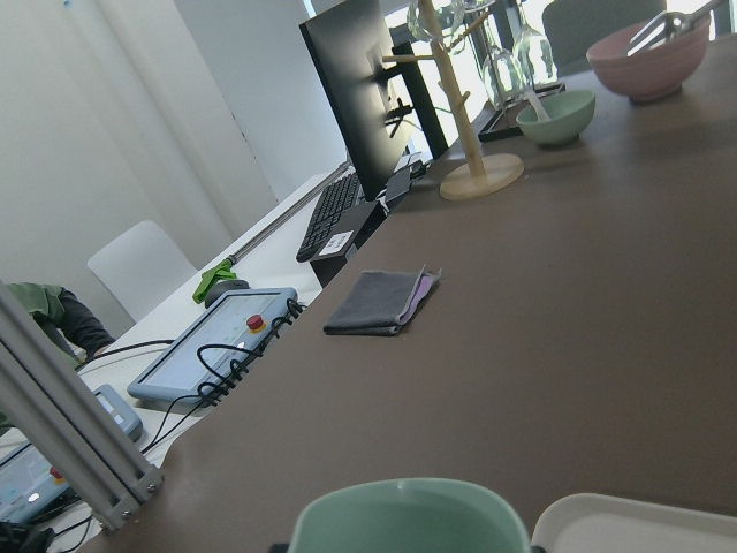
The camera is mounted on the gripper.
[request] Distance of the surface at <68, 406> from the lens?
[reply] Approx. 51 centimetres
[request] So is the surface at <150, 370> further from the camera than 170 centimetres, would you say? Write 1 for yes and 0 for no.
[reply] 0
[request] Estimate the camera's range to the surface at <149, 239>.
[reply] Approx. 214 centimetres
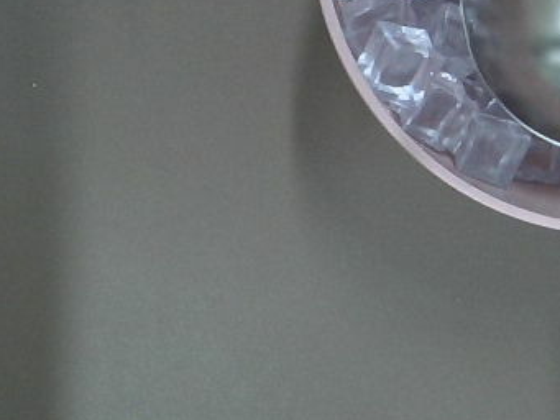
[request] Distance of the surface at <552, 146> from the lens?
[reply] Approx. 28 centimetres
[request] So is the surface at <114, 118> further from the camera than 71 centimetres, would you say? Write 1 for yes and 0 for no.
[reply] 0
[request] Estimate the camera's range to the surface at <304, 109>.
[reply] Approx. 34 centimetres
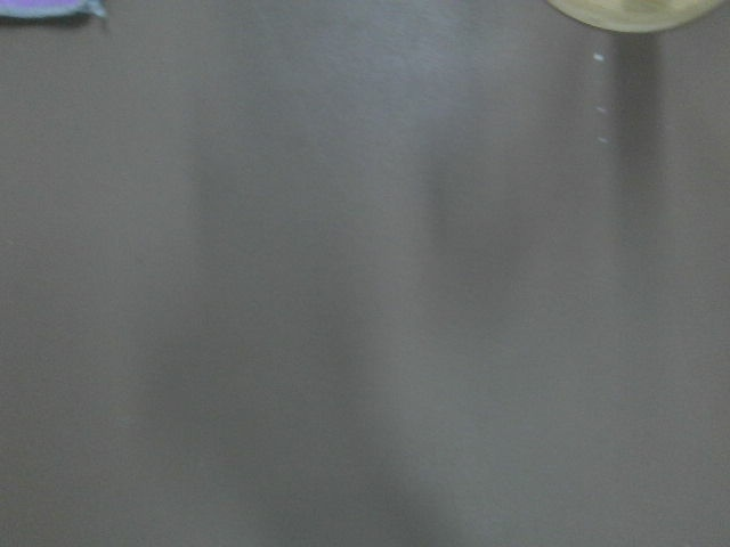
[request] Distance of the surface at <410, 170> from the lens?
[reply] Approx. 30 centimetres
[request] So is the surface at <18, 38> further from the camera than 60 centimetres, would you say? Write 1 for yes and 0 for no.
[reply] 0
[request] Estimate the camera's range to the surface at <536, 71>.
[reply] Approx. 30 centimetres
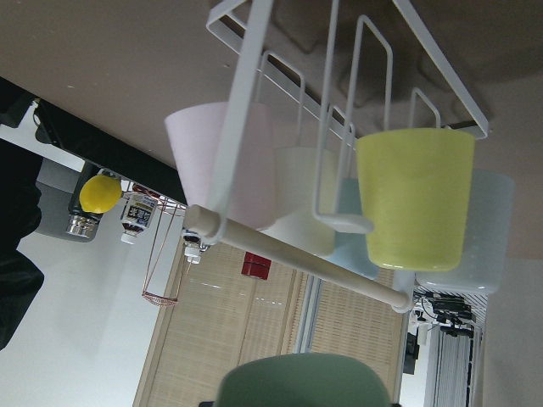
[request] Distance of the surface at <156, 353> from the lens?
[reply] Approx. 189 centimetres
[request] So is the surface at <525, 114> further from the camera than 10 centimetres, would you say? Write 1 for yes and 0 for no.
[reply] 1
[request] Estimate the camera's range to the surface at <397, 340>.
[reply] Approx. 133 centimetres
